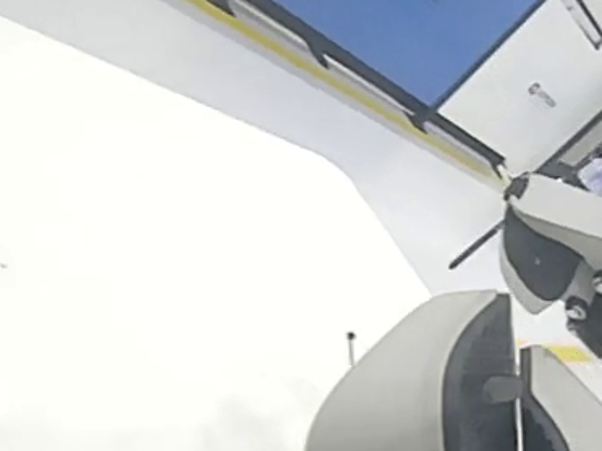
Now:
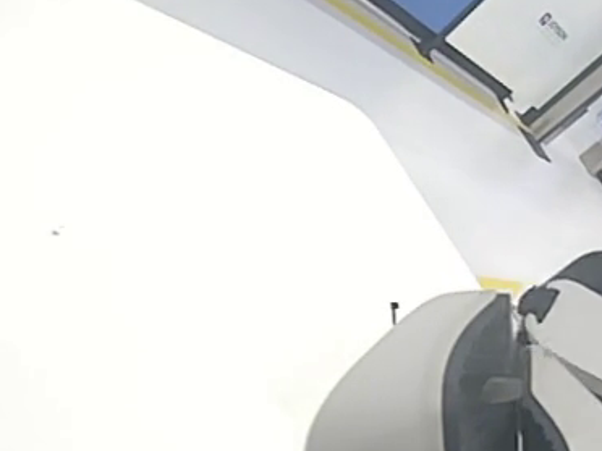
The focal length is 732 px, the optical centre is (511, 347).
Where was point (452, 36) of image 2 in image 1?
[444, 108]
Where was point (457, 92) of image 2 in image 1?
[450, 160]
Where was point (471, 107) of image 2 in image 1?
[464, 173]
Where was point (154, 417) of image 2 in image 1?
[106, 433]
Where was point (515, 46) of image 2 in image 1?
[505, 115]
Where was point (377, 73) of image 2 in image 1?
[371, 144]
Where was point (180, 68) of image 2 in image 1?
[154, 123]
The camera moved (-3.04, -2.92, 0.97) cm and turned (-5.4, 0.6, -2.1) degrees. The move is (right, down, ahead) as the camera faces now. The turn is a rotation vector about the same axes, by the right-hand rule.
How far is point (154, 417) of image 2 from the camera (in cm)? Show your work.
Same point in image 1: (106, 433)
Lens distortion: small
Without the rotation = (106, 433) rotated by (5.4, -0.6, 2.1) degrees = (97, 349)
Parallax in y = 349 - 417 = -68 px
Pixels from centre = 349 - 347 = 2 px
Depth = (focal length * move down - pixels from centre * move ahead) / parallax = (732 * (-2.92) - 2 * 0.97) / (-68) = (-2137.44 - 1.94) / (-68) = -2139.38 / (-68) = 31.5 cm
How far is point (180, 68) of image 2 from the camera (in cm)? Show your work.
Same point in image 1: (154, 123)
Lens distortion: small
Without the rotation = (154, 123) rotated by (5.4, -0.6, 2.1) degrees = (142, 30)
Parallax in x = 142 - 180 = -38 px
Pixels from centre = 142 - 511 = -369 px
Depth = (focal length * move right - pixels from centre * move ahead) / parallax = (732 * (-3.04) - (-369) * 0.97) / (-38) = (-2225.28 - (-357.93)) / (-38) = -1867.35 / (-38) = 49.1 cm
